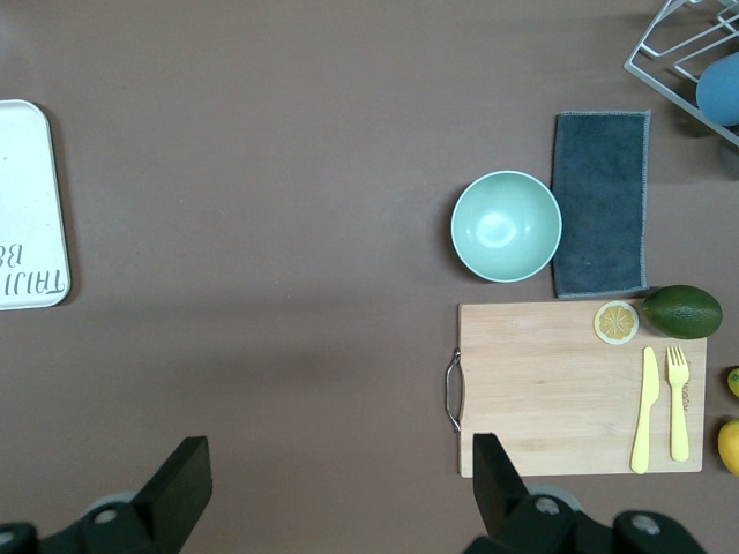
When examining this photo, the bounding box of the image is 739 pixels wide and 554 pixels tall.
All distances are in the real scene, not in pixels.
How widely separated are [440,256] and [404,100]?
0.206 m

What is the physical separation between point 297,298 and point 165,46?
36.4cm

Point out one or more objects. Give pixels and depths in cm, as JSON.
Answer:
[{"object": "mint-green bowl", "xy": [507, 226], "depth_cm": 57.4}, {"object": "wooden cutting board", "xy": [543, 387], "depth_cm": 59.2}, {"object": "dark grey cloth", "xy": [599, 204], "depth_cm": 58.0}]

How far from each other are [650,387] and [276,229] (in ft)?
1.769

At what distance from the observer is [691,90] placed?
57.1cm

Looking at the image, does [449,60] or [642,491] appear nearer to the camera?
[449,60]

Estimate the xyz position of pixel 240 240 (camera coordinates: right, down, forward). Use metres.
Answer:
(-0.172, -0.050, 0.586)

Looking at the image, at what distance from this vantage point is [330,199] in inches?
22.90

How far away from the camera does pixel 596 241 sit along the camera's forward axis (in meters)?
0.584

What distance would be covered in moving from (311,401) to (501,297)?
291mm

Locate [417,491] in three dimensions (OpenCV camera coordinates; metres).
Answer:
(0.062, 0.292, 0.612)

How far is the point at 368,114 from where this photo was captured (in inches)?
22.57

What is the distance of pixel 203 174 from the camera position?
579 millimetres

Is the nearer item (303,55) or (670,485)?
(303,55)

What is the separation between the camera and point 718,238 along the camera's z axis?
1.923 feet

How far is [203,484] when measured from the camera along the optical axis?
0.473ft

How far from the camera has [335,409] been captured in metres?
0.604

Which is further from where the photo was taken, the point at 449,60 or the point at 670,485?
the point at 670,485
